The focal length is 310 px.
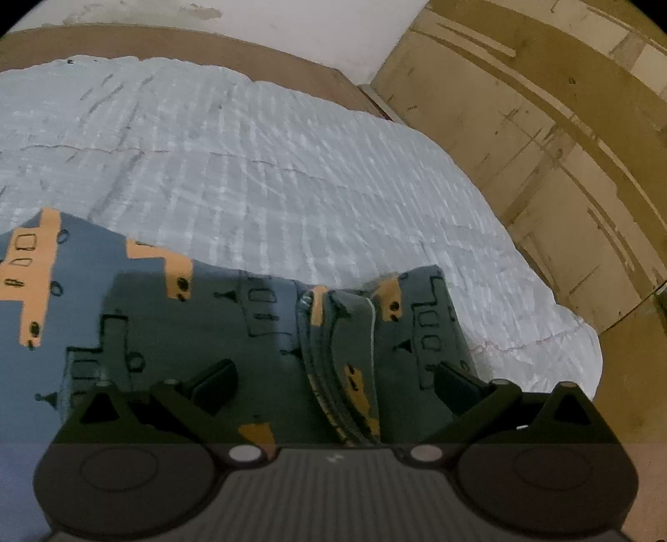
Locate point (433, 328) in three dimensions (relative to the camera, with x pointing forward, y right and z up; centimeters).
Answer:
(18.6, 6.1, -2.5)

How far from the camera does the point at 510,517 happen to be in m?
0.035

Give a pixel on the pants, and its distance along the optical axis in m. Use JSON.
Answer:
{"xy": [259, 317], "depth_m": 0.175}

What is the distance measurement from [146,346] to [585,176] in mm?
779

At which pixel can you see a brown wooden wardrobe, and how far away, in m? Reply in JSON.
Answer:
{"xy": [563, 146], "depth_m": 0.519}

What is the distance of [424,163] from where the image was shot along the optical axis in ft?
1.634

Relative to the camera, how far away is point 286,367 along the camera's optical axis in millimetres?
163

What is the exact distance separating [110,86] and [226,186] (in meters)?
0.264

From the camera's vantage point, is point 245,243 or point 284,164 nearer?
point 245,243

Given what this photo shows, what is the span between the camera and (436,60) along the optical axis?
2.783 feet

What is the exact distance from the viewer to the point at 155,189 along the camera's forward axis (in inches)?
7.92

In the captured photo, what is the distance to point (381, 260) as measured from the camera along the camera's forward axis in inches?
10.82

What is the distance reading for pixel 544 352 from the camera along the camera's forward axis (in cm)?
31.7

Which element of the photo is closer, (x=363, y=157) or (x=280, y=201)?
(x=280, y=201)

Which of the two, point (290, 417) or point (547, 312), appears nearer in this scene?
point (290, 417)

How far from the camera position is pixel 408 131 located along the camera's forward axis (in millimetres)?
569

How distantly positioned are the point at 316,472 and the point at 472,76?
1.061m

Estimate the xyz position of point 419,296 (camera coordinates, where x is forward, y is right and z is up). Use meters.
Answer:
(0.197, 0.054, -0.005)

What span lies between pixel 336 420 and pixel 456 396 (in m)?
0.065

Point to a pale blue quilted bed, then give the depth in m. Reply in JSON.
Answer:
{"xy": [292, 167], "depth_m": 0.303}
